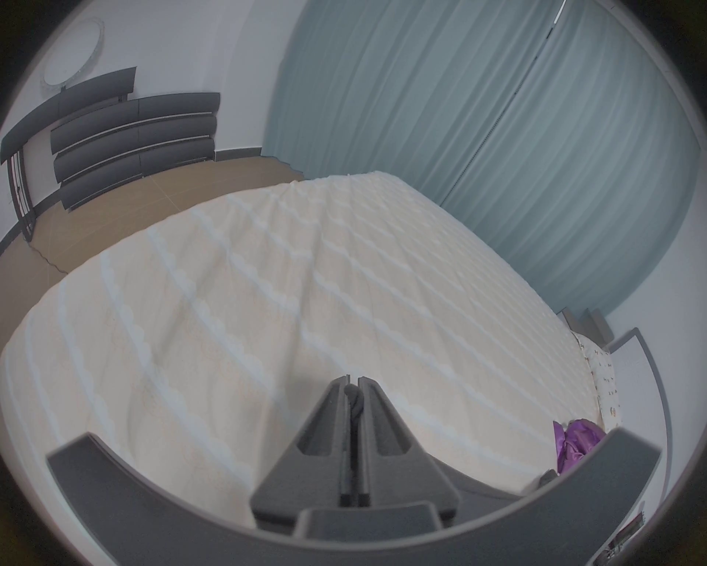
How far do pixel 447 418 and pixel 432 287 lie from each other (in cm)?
23.2

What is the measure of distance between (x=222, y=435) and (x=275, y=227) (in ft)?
0.90

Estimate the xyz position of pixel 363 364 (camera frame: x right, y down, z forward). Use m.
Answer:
(0.012, 0.090, 0.201)

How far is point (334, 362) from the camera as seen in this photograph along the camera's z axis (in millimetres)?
191

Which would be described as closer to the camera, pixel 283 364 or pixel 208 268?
pixel 283 364

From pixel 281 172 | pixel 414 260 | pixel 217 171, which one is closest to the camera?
pixel 414 260

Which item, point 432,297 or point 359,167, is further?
point 359,167

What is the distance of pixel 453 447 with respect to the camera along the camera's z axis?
0.542ft

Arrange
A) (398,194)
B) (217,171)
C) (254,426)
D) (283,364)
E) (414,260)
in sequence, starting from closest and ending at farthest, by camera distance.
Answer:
(254,426) < (283,364) < (414,260) < (398,194) < (217,171)

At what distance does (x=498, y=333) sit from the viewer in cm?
36.1

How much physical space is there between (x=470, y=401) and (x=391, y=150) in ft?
4.55

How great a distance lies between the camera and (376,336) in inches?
9.16

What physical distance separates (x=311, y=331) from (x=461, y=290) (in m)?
0.35

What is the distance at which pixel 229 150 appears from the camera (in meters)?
1.25

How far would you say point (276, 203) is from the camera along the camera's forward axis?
1.076 feet

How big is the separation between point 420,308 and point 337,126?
1.50 metres

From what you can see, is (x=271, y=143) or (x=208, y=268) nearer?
(x=208, y=268)

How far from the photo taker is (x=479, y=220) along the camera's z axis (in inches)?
42.31

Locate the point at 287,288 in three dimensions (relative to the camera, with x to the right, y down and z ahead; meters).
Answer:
(-0.078, 0.007, 0.224)

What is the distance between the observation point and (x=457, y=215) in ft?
3.71

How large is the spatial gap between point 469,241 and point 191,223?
881 mm

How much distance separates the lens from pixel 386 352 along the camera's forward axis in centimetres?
22.3

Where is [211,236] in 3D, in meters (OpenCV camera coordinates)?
(-0.192, -0.064, 0.222)
